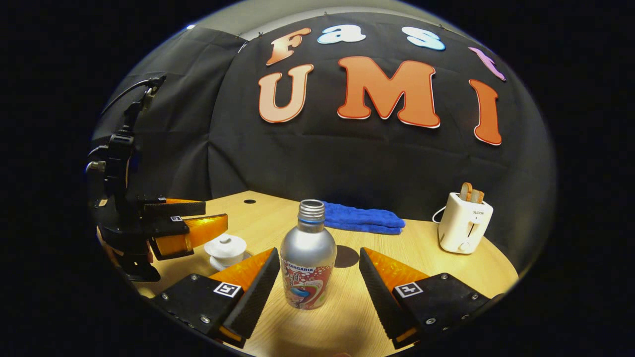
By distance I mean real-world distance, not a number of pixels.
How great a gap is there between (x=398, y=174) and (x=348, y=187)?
187mm

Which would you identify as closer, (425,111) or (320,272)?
(320,272)

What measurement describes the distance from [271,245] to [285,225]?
0.381 ft

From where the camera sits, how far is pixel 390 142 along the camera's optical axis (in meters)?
0.466

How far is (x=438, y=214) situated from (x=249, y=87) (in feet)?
3.605

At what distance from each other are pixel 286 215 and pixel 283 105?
0.505 metres

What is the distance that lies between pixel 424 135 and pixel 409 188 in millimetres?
211

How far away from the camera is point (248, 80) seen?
0.638m

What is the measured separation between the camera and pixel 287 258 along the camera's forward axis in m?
0.141

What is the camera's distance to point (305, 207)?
14.3cm

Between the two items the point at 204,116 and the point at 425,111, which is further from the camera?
the point at 204,116

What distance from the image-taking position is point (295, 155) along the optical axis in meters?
0.626

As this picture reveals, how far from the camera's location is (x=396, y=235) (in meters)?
0.408

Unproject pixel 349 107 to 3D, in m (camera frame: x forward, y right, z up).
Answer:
(0.483, 0.107, 0.289)

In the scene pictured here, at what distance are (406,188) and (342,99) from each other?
1.357 feet

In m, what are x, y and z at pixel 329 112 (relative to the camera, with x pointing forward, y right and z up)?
(0.521, 0.039, 0.285)

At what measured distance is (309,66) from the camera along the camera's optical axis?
1.633 ft

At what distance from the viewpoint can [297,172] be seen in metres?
0.645

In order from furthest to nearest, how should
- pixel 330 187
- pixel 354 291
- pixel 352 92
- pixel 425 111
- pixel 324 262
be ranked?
1. pixel 330 187
2. pixel 352 92
3. pixel 425 111
4. pixel 354 291
5. pixel 324 262

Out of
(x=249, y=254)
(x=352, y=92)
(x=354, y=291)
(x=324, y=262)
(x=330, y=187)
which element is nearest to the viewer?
(x=324, y=262)

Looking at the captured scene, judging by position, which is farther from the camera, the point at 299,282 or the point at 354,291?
the point at 354,291

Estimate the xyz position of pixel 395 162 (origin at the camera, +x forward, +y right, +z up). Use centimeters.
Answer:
(48.1, 25.2, 7.3)

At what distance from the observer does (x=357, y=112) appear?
0.477 meters
